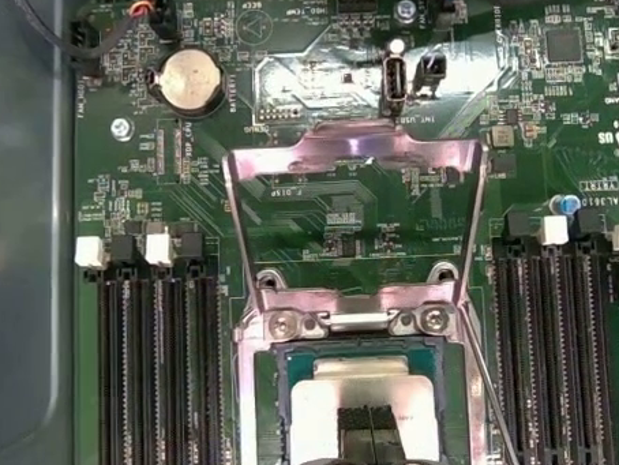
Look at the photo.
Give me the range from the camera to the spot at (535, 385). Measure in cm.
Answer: 16.5 cm.
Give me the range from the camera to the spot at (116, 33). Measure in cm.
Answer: 16.3 cm.
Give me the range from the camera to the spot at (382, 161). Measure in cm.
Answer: 17.1 cm.
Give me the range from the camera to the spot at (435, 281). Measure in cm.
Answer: 17.0 cm.
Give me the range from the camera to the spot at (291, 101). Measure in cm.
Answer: 17.6 cm.
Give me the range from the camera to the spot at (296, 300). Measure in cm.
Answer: 16.7 cm.
